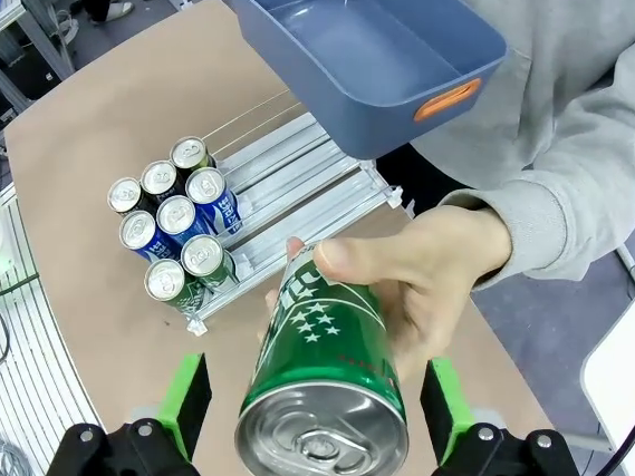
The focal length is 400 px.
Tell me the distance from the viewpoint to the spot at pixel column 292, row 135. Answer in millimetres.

669 millimetres

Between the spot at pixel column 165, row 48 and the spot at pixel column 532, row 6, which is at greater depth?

the spot at pixel column 165, row 48

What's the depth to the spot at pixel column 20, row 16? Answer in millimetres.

1137 millimetres

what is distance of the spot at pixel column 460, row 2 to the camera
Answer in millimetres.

352 millimetres

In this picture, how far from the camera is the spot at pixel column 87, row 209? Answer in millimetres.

642 millimetres

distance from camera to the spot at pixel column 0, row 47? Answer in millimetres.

1545 millimetres

